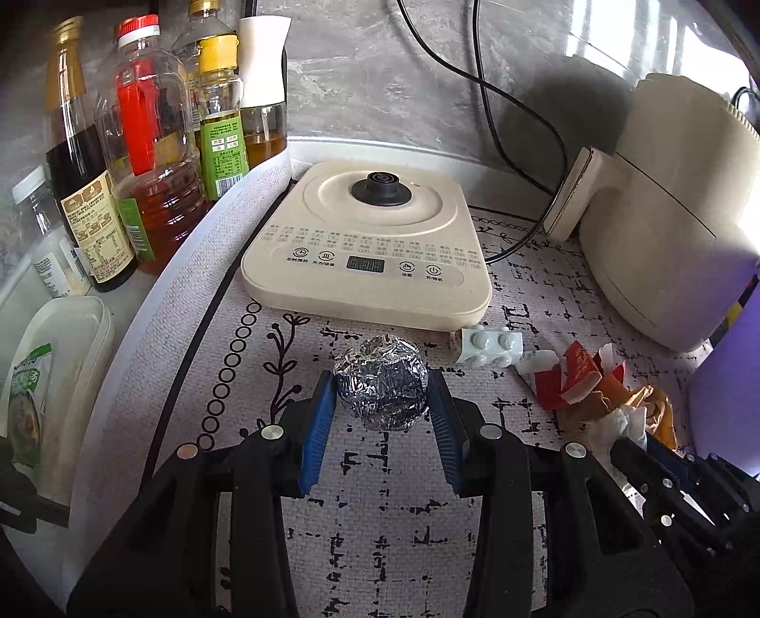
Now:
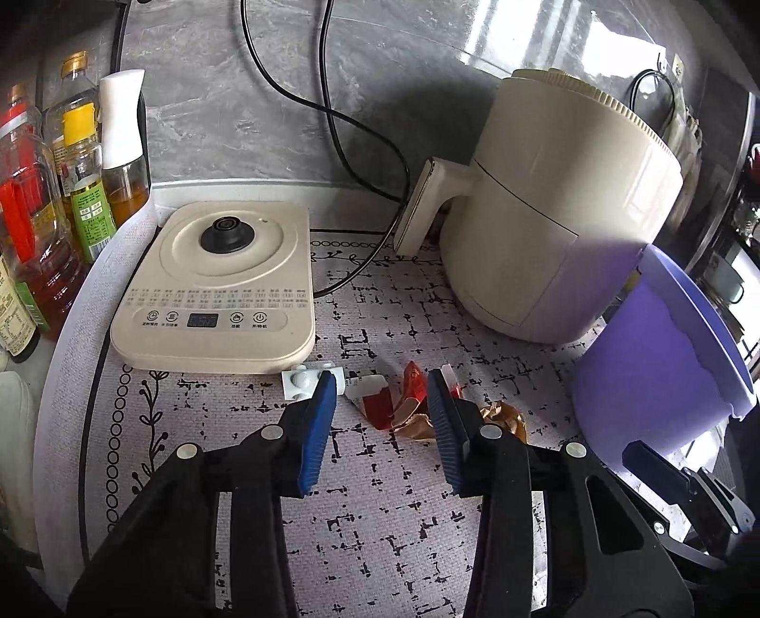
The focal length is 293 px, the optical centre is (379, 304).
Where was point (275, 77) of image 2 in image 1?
[430, 46]
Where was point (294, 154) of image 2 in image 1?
[445, 126]
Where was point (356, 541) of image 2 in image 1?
hidden
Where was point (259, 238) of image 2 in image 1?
[417, 198]
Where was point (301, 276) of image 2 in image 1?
[469, 240]
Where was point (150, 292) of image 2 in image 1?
[296, 230]
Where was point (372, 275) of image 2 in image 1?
[524, 255]
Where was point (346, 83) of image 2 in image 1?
[498, 64]
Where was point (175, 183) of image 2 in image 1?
[314, 139]
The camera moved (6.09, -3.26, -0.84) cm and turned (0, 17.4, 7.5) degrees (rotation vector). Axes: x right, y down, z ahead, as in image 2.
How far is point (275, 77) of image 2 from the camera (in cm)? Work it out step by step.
In image 1: (430, 46)
Lens distortion: too large to triangulate
Estimated depth: about 23.2 cm
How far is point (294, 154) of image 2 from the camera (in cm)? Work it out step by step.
In image 1: (445, 126)
Lens distortion: too large to triangulate
Estimated depth: about 30.7 cm
